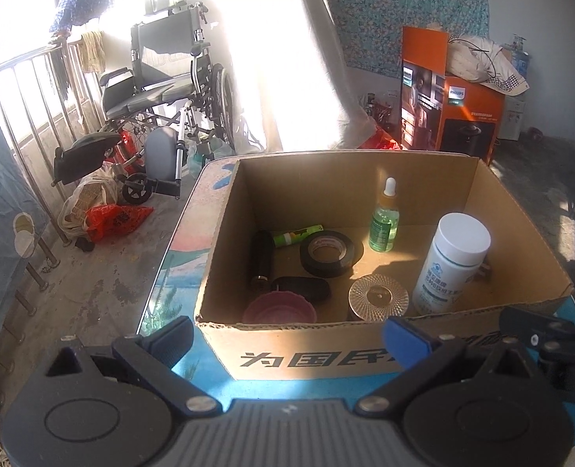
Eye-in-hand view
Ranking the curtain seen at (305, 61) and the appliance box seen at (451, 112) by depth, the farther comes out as the appliance box.
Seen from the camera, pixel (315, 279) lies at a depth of 327 mm.
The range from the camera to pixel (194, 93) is 1156 mm.
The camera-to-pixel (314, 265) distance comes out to 340 mm.
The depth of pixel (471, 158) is 321 mm.
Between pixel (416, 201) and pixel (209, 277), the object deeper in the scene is pixel (416, 201).
